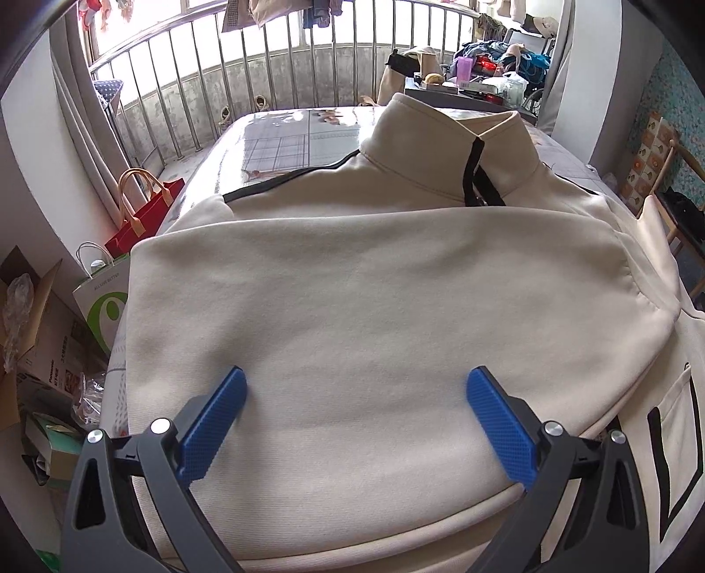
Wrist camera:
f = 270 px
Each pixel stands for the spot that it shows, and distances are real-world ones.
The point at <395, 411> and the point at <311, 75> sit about two hundred five centimetres from each other.
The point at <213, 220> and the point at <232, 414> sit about thirteen centimetres from each other.
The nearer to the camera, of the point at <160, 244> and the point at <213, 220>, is the point at <160, 244>.
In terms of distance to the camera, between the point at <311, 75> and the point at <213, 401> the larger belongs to the point at <311, 75>.
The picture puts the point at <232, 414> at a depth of nine centimetres.
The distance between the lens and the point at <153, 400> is nine centimetres.
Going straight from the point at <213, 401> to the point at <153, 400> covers four centimetres.
